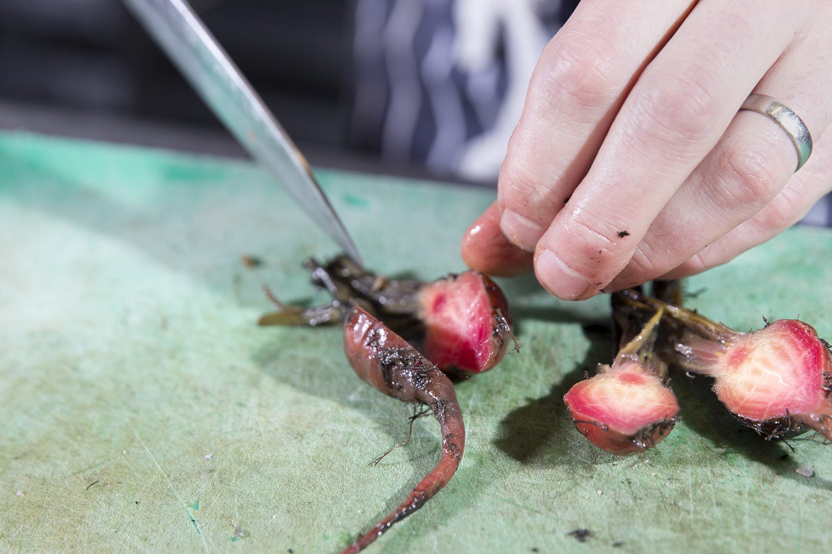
What is the real-world size of the silver wedding ring at its longest? I need it in centimeters. Return JSON. Answer: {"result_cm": 2.0}
depth from camera for the pink beetroot flesh at column 775, row 373
I need it in centimeters. Return JSON. Answer: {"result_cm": 23.6}
Find the distance between the silver wedding ring and the camera. I need it in centimeters. Return JSON. Answer: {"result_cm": 23.1}
